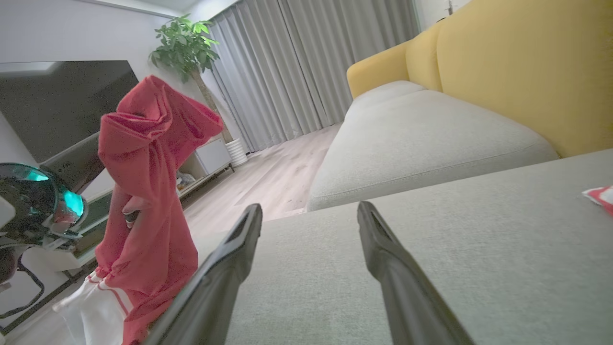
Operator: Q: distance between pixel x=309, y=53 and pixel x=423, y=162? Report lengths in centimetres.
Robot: 333.5 cm
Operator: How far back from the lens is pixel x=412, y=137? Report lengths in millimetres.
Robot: 649 mm
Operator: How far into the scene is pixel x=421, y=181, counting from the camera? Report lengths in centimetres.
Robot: 52.1 cm
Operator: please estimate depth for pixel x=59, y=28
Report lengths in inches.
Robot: 77.0 in
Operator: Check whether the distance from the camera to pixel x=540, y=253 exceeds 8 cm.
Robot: yes
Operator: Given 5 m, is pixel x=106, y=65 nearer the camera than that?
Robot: yes
